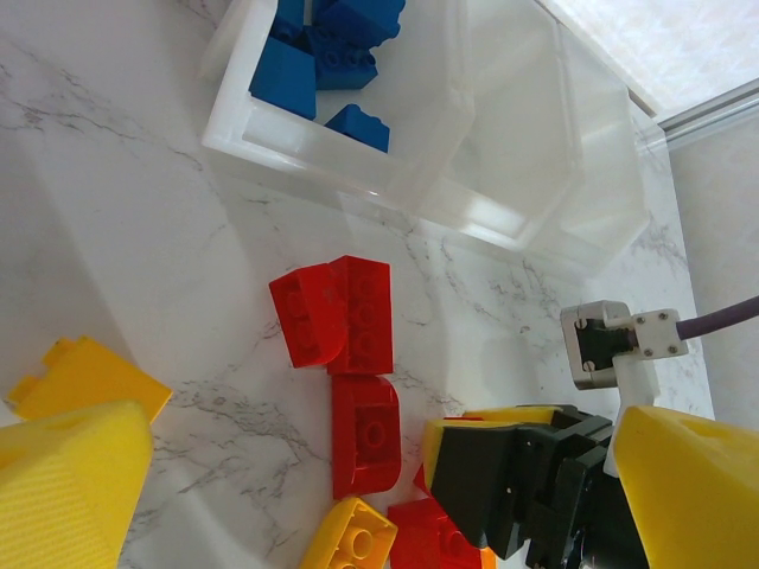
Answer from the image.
1. I'm trying to figure out if the yellow lego seen at (85, 376) or the red lego seen at (368, 461) is closer to the camera. Which?
The yellow lego
2. Looking at the red lego seen at (368, 461), how wide is it?
Around 36 millimeters
3. Can you estimate how long the red lego seen at (368, 461) is?
Around 59 millimeters
4. Measure how far the yellow lego seen at (85, 376) and the red lego seen at (368, 461) are from each other.
Around 137 millimeters
